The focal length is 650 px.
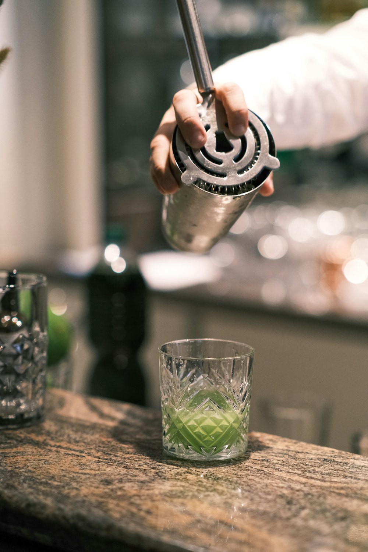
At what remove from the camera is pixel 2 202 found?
8.73 feet

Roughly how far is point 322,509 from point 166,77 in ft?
8.12

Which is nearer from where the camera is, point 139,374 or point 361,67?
point 361,67

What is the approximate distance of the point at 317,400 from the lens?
3.85ft

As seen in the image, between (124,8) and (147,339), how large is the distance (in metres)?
1.78

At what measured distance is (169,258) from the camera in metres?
2.44

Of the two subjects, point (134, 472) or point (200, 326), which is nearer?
point (134, 472)

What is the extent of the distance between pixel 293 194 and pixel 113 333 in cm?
151

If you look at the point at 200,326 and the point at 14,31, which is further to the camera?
the point at 14,31

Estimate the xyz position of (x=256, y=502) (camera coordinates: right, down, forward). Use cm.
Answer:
(6, 17, 50)

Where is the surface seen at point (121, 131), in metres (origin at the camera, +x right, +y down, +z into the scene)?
(-0.26, -0.61, 2.76)

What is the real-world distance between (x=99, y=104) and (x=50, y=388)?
2.00 metres

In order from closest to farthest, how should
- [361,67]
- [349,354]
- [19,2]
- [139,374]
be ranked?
[361,67], [139,374], [349,354], [19,2]

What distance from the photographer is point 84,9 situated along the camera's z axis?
2506mm

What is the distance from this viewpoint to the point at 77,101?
2566 millimetres

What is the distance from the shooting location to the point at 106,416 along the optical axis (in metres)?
0.71

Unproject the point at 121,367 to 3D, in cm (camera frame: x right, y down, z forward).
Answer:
(-11, 16, 117)

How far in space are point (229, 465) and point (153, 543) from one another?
149 mm

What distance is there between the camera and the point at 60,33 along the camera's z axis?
99.4 inches

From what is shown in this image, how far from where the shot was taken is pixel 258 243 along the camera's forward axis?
6.81 ft

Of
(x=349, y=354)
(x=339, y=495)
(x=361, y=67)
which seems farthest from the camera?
(x=349, y=354)

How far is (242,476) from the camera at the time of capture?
21.7 inches

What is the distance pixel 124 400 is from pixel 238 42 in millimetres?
1819
